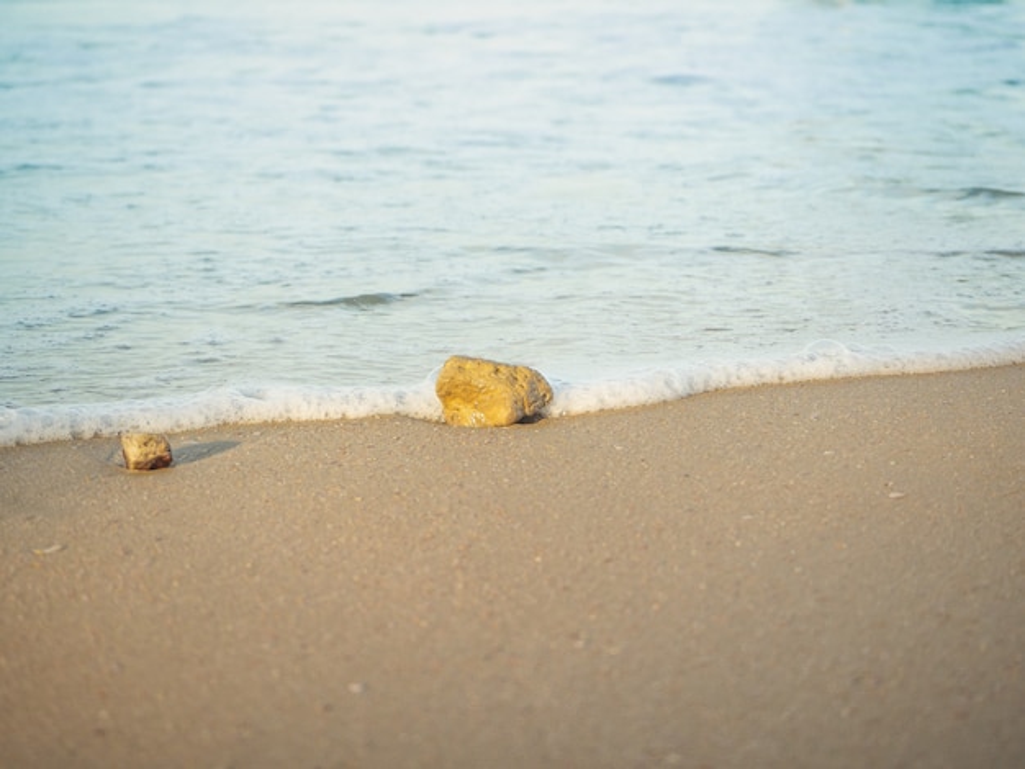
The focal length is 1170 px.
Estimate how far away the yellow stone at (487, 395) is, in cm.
363.1
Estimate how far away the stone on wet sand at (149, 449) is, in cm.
327.3
